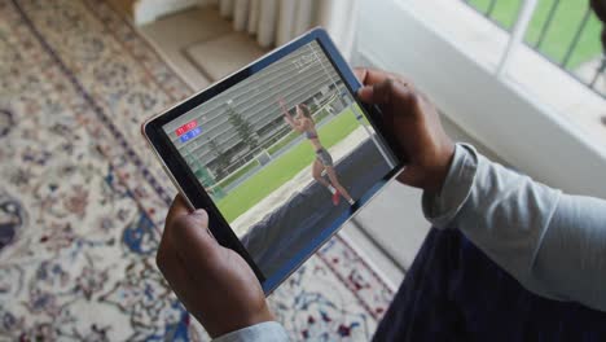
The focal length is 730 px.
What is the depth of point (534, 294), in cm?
69.8
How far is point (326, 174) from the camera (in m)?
0.73
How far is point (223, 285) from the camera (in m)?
0.63
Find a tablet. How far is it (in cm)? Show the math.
Pixel: (277, 153)
Edges: (194, 207), (358, 88)
Span in pixels = √((358 − 194)² + (207 − 88)²) = 203 px
True span ≈ 19.5 cm
Distance from the camera = focal length × true span / span in pixels = 730 × 19.5 / 203 = 70.1 cm
